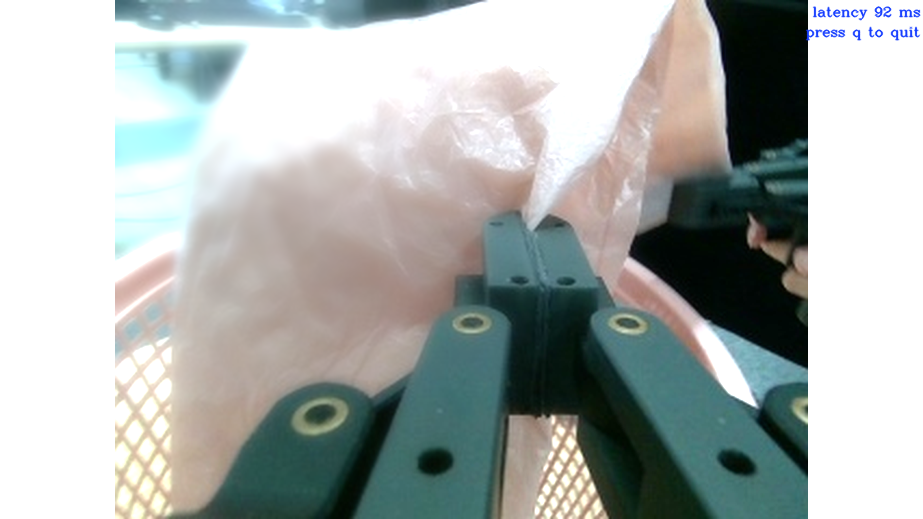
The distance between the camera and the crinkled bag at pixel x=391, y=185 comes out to 13.9 cm.
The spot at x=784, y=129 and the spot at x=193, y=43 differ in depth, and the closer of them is the spot at x=784, y=129.
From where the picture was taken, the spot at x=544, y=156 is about 12.5 cm away.
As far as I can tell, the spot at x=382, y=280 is 14.8 cm from the camera.
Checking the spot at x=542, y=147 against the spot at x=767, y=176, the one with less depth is the spot at x=542, y=147.
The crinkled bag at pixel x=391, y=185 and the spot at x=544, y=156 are 4.5 cm apart.
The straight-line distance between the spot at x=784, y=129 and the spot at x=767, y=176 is 82.5 cm.
